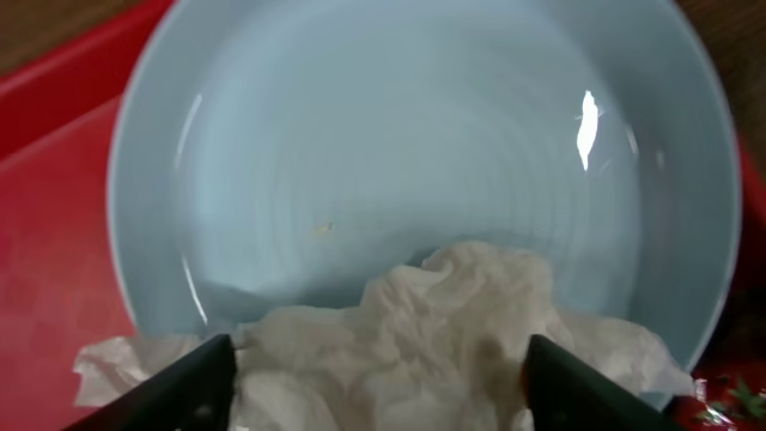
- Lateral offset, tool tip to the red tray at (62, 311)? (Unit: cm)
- left 11 centimeters
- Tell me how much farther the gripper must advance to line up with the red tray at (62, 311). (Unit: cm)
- 3 centimeters
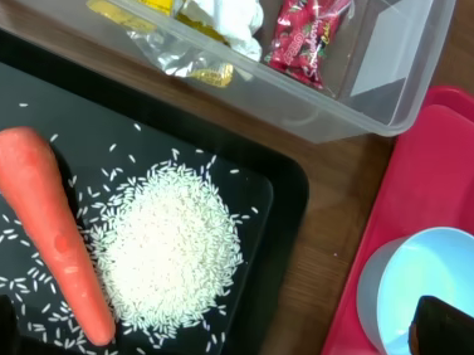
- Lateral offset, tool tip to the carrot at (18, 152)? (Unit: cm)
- left 12 centimeters
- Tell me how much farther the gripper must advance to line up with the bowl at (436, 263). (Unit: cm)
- 21 centimeters
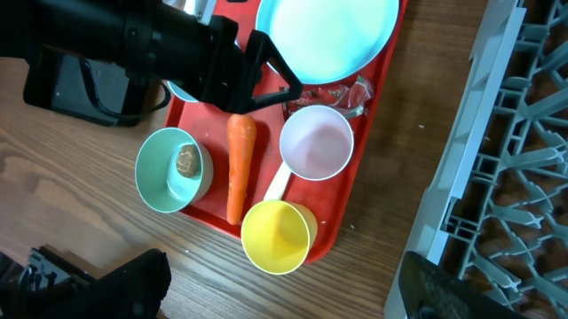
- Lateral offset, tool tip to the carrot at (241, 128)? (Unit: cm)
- left 5 centimeters
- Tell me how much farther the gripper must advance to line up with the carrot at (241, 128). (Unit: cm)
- 28 centimeters
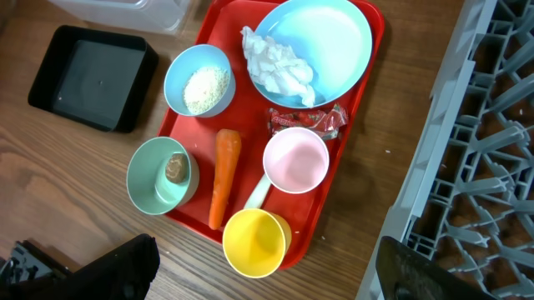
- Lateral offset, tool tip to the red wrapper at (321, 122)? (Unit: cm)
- right 8 centimeters
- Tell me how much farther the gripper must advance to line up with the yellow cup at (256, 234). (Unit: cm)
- 22 centimeters
